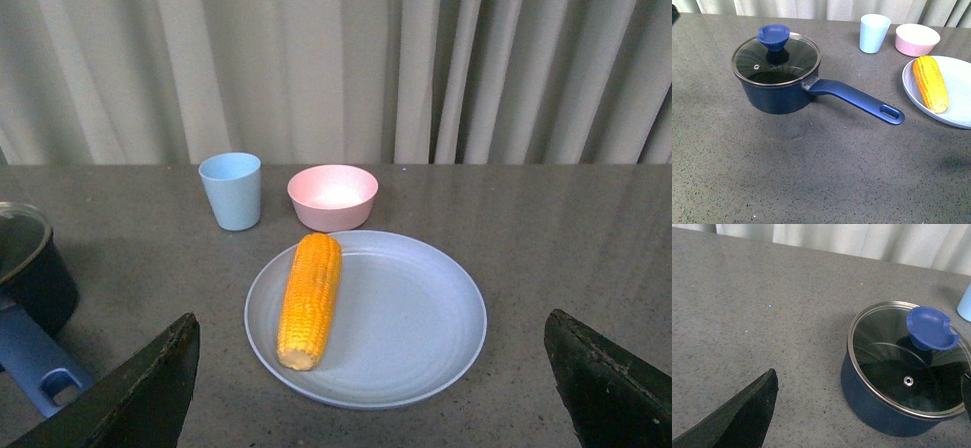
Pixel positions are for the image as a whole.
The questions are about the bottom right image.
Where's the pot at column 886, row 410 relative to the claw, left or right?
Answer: right
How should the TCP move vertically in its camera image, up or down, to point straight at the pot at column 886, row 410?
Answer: down
